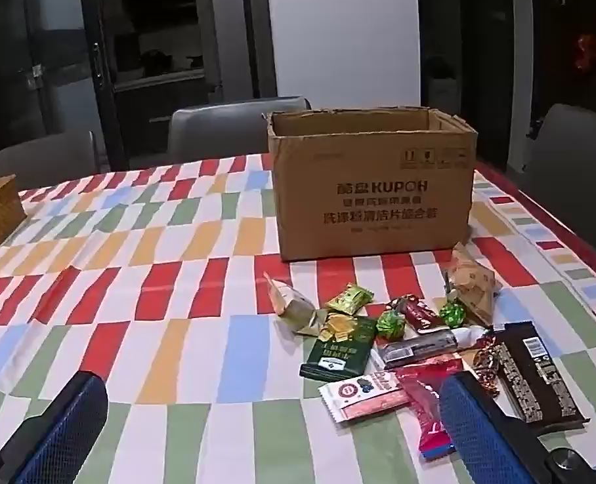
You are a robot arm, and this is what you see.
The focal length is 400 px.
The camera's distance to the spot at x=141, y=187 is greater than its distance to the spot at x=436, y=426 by 51.7 centimetres.
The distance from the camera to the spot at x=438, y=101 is 341.7 centimetres.
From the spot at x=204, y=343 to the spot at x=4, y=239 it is 52.4 centimetres.
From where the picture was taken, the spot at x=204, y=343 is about 35.6 centimetres away.
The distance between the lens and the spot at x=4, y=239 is 60.0 centimetres.
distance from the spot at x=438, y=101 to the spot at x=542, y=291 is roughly 347.0 centimetres
